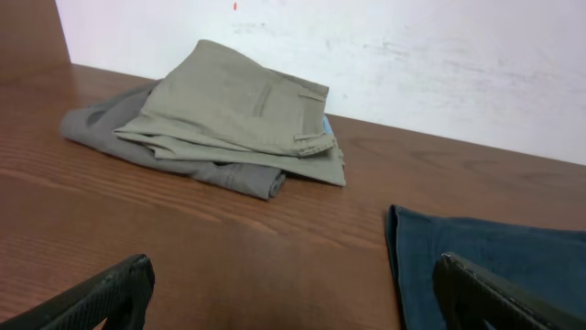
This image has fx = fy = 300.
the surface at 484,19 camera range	0.48 m
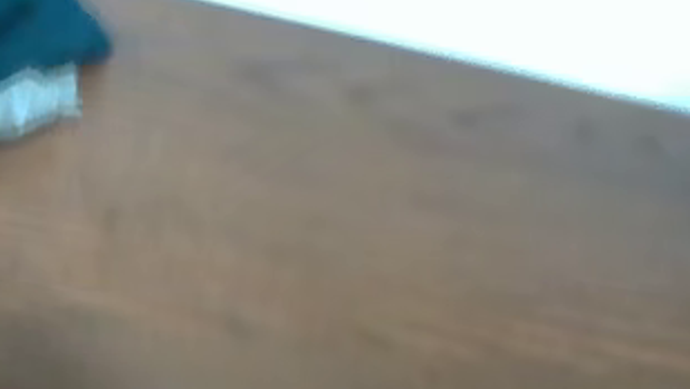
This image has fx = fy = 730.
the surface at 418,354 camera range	0.44 m
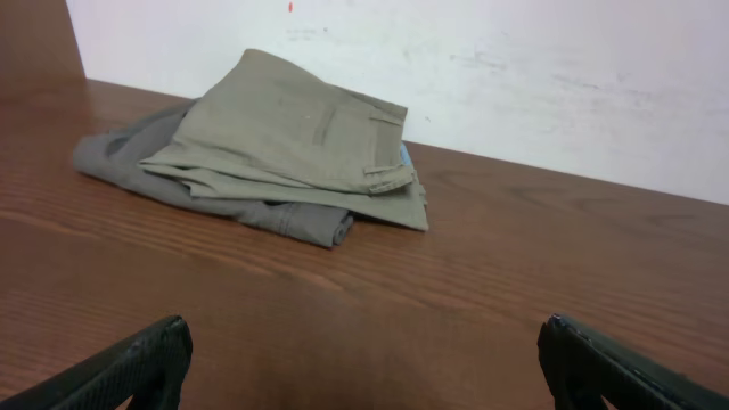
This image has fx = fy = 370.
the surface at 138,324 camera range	0.26 m
